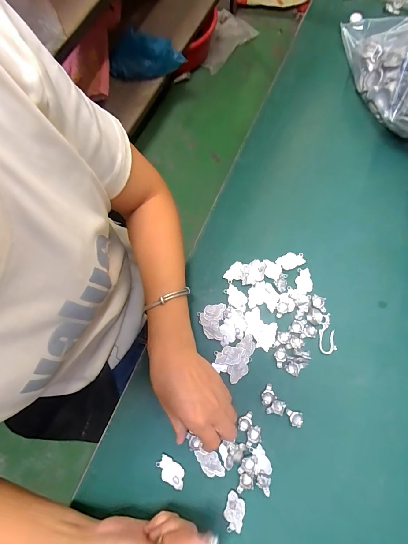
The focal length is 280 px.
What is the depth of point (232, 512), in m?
0.308
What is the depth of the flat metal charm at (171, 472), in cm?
32.2
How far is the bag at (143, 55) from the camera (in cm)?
112.4
